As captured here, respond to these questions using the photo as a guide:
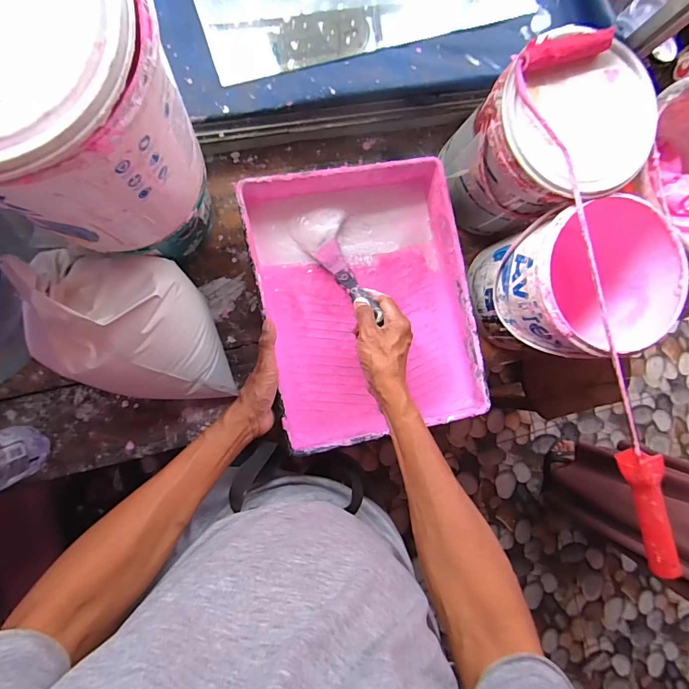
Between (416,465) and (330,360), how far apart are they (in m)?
0.191

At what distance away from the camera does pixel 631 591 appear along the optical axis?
5.093 ft

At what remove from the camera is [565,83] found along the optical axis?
42.6 cm

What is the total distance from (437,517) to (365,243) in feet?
1.219

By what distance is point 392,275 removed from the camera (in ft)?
1.850

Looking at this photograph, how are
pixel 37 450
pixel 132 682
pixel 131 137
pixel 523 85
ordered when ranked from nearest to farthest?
pixel 132 682
pixel 131 137
pixel 523 85
pixel 37 450

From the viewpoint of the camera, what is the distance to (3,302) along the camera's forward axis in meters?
0.399

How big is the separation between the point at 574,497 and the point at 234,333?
4.647ft

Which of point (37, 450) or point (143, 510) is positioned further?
point (37, 450)

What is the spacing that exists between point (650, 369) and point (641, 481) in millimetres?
1399

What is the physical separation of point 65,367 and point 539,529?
5.168 ft

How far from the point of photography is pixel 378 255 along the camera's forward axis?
564 mm

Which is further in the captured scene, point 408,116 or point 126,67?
point 408,116

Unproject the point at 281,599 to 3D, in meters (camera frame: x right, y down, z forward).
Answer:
(-0.044, 0.177, 0.276)

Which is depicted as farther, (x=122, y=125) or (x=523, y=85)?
(x=523, y=85)

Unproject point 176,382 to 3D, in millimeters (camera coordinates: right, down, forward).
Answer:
(-215, 47, 494)

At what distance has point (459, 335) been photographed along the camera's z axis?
1.838ft

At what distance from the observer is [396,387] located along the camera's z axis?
41.8 cm

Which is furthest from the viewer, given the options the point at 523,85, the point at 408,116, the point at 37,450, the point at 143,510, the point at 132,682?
the point at 408,116

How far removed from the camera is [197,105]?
1.691 ft

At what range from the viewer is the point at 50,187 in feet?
0.752

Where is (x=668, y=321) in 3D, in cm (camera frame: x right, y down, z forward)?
(37.6, -2.7, 46.5)

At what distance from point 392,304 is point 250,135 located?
1.035ft
